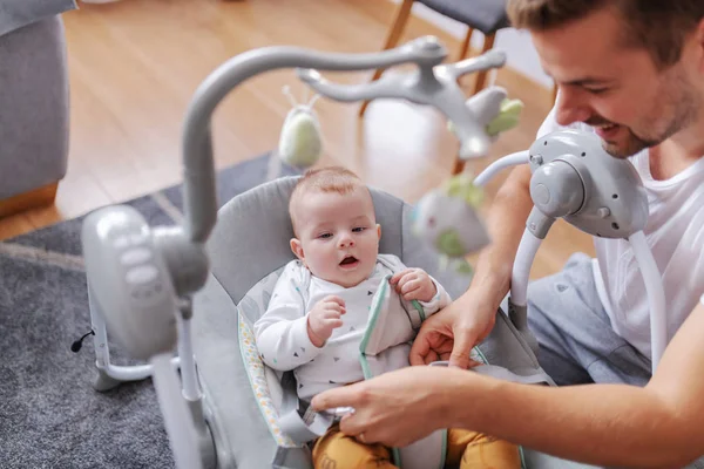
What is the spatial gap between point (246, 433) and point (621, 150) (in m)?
0.65

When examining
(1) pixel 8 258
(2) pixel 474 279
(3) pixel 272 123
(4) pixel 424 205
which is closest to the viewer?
(4) pixel 424 205

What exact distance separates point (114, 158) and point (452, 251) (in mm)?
1868

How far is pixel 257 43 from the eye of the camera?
298 centimetres

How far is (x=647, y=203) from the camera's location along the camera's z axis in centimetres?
104

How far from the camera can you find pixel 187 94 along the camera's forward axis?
8.70 ft

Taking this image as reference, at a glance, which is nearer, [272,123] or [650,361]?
[650,361]

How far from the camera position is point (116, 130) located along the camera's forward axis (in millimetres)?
2465

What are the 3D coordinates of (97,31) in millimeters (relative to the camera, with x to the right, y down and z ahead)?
(-1013, -812, 2979)

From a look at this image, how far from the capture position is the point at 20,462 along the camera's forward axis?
1533 millimetres

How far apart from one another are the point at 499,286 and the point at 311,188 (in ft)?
1.24

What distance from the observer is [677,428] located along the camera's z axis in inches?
35.3

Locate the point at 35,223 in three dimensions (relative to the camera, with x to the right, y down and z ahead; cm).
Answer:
(-88, -3, 209)

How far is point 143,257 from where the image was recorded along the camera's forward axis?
716mm

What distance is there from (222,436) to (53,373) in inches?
33.1

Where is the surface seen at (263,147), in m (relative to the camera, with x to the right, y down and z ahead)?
(-0.29, -0.29, 2.45)

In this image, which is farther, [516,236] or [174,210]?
[174,210]

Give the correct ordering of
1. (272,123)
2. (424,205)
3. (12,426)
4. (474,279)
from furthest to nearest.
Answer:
1. (272,123)
2. (12,426)
3. (474,279)
4. (424,205)

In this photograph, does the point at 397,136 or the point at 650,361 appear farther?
the point at 397,136

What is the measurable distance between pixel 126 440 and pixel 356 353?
642 millimetres

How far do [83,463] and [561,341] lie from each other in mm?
993

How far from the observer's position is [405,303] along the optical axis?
50.5 inches

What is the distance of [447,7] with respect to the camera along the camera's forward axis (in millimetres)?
2109
